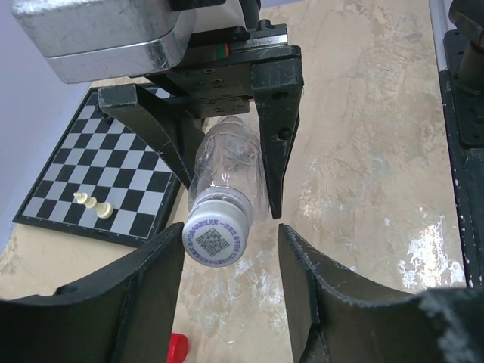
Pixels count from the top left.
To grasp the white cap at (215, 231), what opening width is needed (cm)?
2.9

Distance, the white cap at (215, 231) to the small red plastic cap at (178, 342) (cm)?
24.6

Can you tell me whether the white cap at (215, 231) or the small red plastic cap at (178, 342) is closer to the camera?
white cap

